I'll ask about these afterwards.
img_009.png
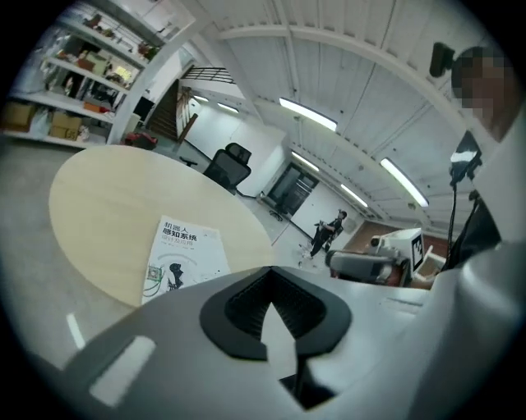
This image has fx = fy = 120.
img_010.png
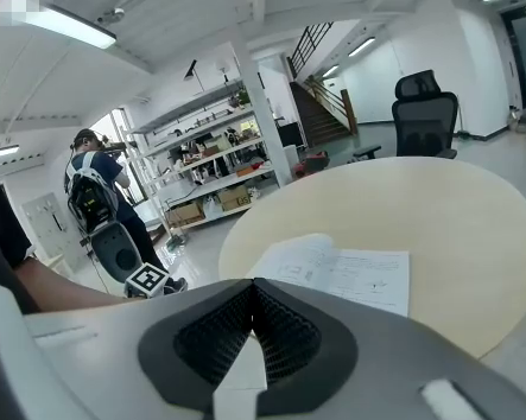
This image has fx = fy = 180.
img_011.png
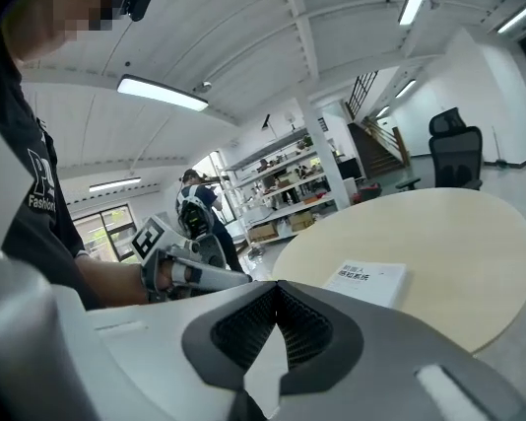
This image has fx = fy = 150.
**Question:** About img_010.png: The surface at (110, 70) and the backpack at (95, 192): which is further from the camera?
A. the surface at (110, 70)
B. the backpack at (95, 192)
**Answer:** A. the surface at (110, 70)

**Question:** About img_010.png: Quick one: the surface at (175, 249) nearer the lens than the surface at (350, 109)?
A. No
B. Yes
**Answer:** B. Yes

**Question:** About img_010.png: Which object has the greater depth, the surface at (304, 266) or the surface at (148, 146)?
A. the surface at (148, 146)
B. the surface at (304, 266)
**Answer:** A. the surface at (148, 146)

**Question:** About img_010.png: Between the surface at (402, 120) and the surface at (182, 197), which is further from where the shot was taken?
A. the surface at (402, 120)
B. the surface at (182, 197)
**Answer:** B. the surface at (182, 197)

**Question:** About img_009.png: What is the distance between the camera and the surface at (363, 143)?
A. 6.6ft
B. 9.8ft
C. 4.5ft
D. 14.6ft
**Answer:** A. 6.6ft

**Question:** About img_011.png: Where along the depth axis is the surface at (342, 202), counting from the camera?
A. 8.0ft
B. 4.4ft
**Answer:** A. 8.0ft

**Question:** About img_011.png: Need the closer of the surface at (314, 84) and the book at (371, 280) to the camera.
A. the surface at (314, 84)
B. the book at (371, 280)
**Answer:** B. the book at (371, 280)

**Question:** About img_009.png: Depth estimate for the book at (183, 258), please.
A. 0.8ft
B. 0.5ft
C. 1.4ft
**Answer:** A. 0.8ft

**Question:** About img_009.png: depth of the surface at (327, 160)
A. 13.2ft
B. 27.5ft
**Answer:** A. 13.2ft

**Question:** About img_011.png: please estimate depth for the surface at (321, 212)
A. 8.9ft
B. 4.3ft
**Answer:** A. 8.9ft

